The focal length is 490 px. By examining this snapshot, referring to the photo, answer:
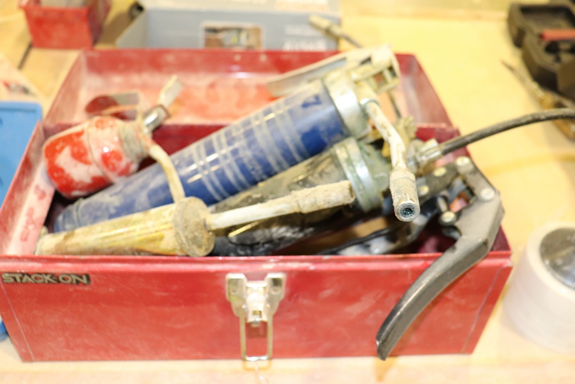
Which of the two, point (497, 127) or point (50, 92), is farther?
point (50, 92)

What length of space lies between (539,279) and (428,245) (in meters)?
0.15

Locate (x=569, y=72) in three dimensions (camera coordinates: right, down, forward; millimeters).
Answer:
(486, -205, 847)

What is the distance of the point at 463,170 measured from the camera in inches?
21.0

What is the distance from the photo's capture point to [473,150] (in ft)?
2.71

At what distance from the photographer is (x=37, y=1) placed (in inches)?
35.9

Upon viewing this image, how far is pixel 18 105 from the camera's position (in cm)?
64

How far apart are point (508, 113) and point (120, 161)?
0.68 m

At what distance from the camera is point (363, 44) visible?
102 cm

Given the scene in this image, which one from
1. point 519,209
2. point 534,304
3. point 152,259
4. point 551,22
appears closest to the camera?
point 152,259

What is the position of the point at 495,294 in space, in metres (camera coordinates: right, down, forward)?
(0.22, 0.11, 0.51)

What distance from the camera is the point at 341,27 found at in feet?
3.05

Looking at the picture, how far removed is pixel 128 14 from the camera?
3.44 ft

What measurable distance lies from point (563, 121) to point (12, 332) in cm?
88

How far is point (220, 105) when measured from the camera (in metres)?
0.80

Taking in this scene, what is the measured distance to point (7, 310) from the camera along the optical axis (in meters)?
0.49

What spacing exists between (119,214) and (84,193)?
72mm

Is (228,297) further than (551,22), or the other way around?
(551,22)

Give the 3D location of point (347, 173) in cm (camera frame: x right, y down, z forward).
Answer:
(6, -2, 50)

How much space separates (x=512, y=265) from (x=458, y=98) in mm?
525

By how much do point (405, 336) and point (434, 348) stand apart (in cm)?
5

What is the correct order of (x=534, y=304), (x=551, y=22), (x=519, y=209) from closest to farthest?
(x=534, y=304)
(x=519, y=209)
(x=551, y=22)

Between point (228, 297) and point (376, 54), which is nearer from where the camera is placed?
point (228, 297)
